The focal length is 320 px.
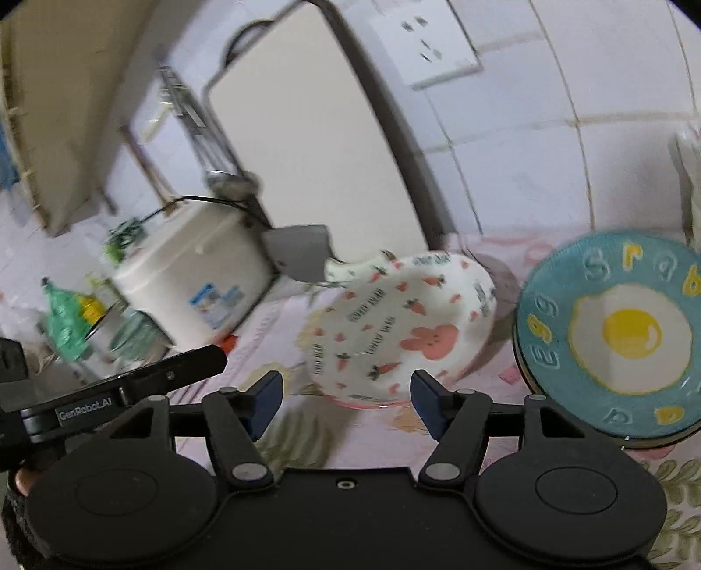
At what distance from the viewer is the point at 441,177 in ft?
1.223

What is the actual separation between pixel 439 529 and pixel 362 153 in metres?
0.377

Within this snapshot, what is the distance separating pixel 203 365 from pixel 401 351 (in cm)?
19.3

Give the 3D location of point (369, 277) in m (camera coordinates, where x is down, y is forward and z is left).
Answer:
(-0.032, 0.396, -0.029)

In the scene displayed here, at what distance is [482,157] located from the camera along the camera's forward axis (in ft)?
1.058

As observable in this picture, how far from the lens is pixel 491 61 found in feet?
0.762

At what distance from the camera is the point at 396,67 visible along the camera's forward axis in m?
0.285

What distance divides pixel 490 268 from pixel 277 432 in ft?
0.966

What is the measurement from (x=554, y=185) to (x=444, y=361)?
0.236 metres

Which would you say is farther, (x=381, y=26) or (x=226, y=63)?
(x=226, y=63)

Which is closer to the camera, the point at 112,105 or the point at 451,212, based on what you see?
the point at 451,212

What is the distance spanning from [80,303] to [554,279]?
6.126ft

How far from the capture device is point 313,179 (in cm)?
42.3

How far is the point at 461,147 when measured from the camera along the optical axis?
0.327 metres

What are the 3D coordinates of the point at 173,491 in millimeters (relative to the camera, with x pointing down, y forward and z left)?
(34, 46, 31)

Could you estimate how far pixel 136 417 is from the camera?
72 millimetres

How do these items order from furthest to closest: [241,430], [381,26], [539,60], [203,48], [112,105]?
[112,105] → [203,48] → [381,26] → [539,60] → [241,430]

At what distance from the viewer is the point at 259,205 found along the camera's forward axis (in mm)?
529

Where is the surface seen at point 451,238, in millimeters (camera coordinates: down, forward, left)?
(-85, 408, -138)

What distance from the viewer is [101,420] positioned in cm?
12.3

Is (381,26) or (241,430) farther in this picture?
(381,26)

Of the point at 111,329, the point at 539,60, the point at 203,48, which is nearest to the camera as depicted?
the point at 539,60

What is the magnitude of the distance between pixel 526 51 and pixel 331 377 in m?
0.383
